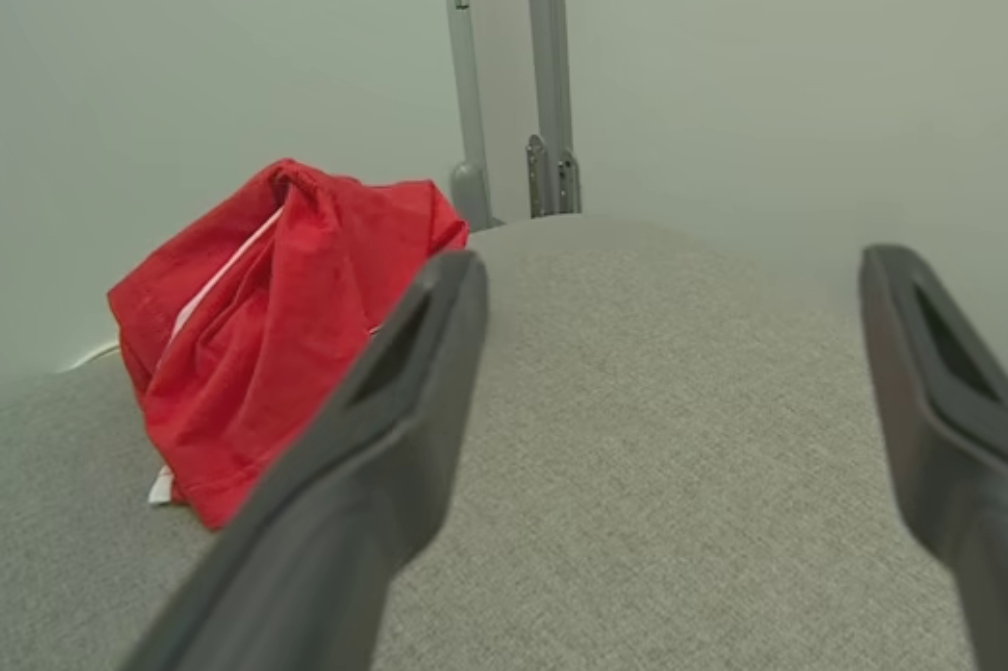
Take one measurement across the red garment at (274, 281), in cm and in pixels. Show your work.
Real span: about 12.8 cm
Opposite edges: (148, 429), (359, 183)
Span in the image = sqrt((359 - 148)^2 + (429 - 183)^2) = 324 px
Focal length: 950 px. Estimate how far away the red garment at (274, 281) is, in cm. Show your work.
Distance from the camera = focal length * real span / span in the image = 950 * 12.8 / 324 = 37.5 cm
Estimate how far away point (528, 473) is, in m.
0.37
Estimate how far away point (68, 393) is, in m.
0.45
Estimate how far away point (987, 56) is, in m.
0.68
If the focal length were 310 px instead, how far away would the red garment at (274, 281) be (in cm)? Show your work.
Distance from the camera = focal length * real span / span in the image = 310 * 12.8 / 324 = 12.2 cm
